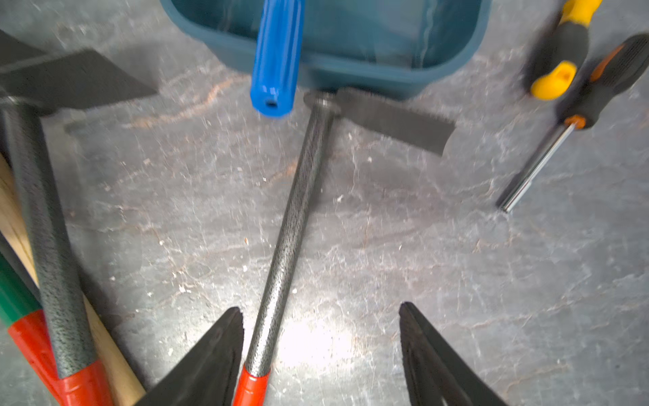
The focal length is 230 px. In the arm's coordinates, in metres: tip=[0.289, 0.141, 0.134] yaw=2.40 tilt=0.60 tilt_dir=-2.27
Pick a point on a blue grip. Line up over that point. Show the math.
Blue grip: pixel (277, 52)
Going straight down, the gripper lands at: (324, 272)
Offset right in the image ≈ -0.026 m
Offset up in the image ≈ 0.131 m
Image right, in the arm's axes = (cos(yaw), sin(yaw)) = (cos(2.40), sin(2.40)) = (-0.737, 0.675)
Image up, in the arm's axes = (-sin(yaw), cos(yaw)) = (-0.675, -0.737)
Move = offset right × image right + offset up × image up = -0.026 × (-0.737, 0.675) + 0.131 × (-0.675, -0.737) = (-0.069, -0.114) m
Target = tip + move = (0.289, 0.141) + (-0.069, -0.114) = (0.220, 0.027) m
Length of the move = √((-0.069)² + (-0.114)²) = 0.133 m
Lined up already (within 0.02 m)? 0.133 ≥ 0.02, so no
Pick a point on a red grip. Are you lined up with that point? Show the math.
Red grip: pixel (251, 390)
Going straight down, the gripper lands at: (324, 272)
Offset right in the image ≈ -0.061 m
Offset up in the image ≈ -0.089 m
Image right, in the arm's axes = (cos(yaw), sin(yaw)) = (cos(2.40), sin(2.40)) = (-0.737, 0.675)
Image up, in the arm's axes = (-sin(yaw), cos(yaw)) = (-0.675, -0.737)
Move = offset right × image right + offset up × image up = -0.061 × (-0.737, 0.675) + (-0.089) × (-0.675, -0.737) = (0.105, 0.024) m
Target = tip + move = (0.289, 0.141) + (0.105, 0.024) = (0.394, 0.165) m
Length of the move = √(0.105² + 0.024²) = 0.108 m
Lined up (within 0.02 m)? 0.108 ≥ 0.02, so no
